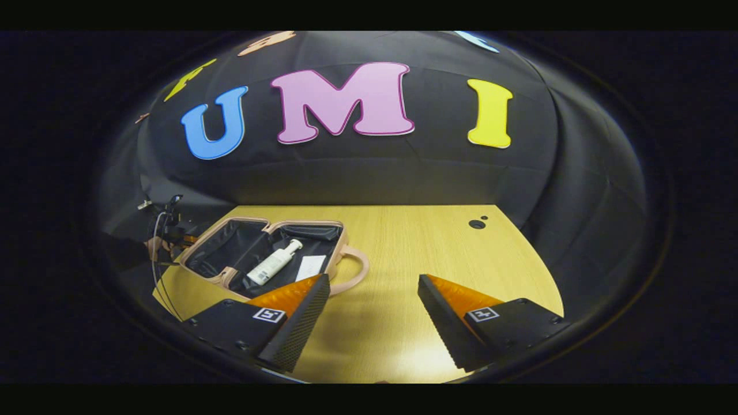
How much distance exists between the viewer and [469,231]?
1.595 feet

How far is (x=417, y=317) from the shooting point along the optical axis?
27.9 centimetres

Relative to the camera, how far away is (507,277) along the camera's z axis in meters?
0.319

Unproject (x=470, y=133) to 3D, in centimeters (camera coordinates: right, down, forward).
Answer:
(28.1, -24.9, 41.3)

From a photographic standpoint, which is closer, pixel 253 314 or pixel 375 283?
pixel 253 314

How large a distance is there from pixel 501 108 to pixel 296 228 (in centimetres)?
71.1

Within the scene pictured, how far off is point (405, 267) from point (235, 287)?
1.245 feet

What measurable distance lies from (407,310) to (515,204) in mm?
628

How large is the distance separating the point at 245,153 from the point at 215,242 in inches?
12.85

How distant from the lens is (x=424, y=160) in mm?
485

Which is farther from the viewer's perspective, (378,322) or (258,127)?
(258,127)

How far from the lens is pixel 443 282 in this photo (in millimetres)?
125

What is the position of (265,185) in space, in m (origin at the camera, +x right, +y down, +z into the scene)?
(-0.358, -0.105, 0.555)

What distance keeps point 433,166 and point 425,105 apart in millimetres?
200

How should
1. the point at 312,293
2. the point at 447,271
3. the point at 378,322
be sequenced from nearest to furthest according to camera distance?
the point at 312,293 → the point at 378,322 → the point at 447,271

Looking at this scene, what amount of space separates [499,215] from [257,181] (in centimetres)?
85.9

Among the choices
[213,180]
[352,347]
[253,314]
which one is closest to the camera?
[253,314]

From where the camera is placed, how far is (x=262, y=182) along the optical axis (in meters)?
0.546

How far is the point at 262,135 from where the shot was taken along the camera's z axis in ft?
1.383

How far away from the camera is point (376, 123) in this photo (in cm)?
41.5

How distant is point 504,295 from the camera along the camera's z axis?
0.915 ft

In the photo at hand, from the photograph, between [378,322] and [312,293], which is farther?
[378,322]

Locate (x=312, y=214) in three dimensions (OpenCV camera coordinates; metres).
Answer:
(-0.193, 0.009, 0.601)
